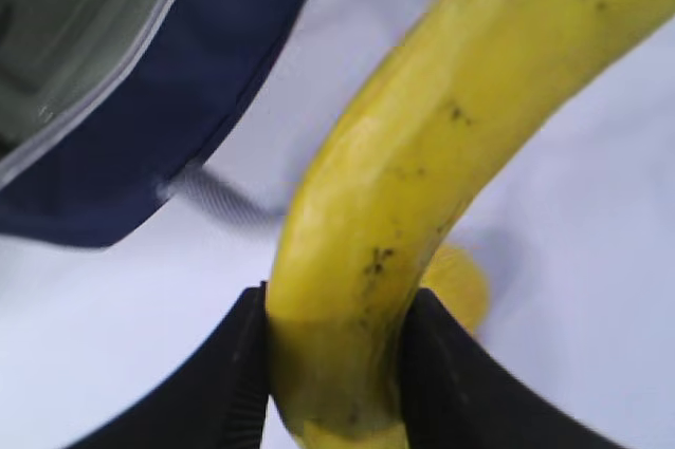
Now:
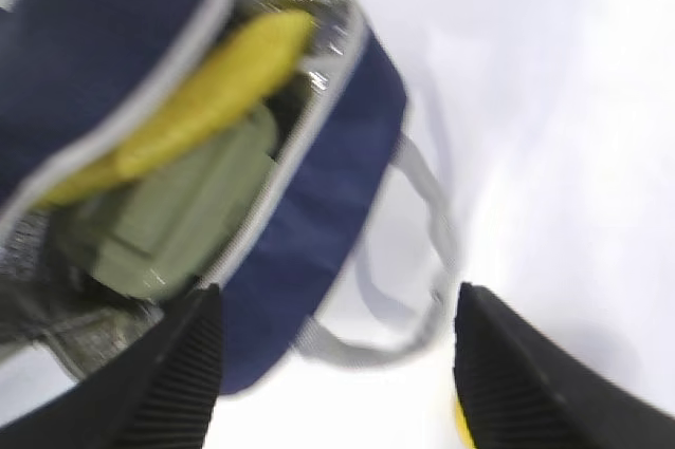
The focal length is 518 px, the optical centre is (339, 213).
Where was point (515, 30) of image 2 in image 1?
out of view
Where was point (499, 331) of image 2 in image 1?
on the gripper
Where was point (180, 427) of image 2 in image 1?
on the gripper
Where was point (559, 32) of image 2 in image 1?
out of view
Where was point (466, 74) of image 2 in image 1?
out of view
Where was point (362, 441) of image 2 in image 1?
[253, 245]
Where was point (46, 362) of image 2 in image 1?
out of view
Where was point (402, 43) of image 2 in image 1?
out of view
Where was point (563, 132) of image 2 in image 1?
out of view
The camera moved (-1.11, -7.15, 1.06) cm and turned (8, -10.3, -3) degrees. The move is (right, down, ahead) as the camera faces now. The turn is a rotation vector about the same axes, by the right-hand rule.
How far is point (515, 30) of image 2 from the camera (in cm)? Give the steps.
Same point in image 1: out of view, so can't triangulate
Estimated depth ≈ 31.9 cm
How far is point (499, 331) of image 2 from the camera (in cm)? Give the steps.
Same point in image 1: it moves with the camera, so can't triangulate
Estimated depth ≈ 9.5 cm
